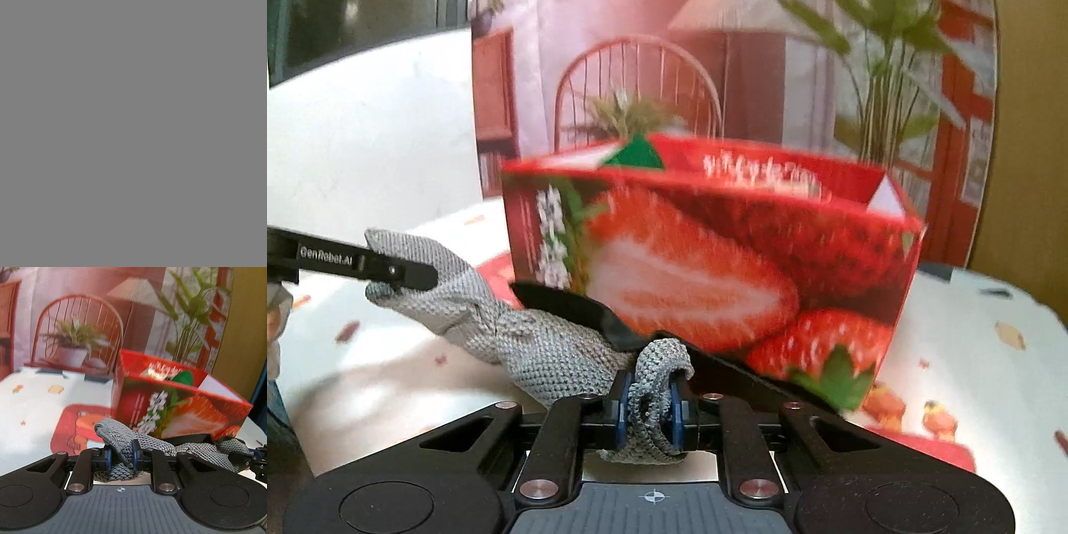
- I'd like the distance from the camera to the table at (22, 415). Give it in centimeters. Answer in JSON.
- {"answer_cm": 24.5}
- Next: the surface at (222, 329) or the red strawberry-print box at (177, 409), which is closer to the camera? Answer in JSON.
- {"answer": "red strawberry-print box at (177, 409)"}
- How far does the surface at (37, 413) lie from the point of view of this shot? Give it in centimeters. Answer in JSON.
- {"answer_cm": 26.6}
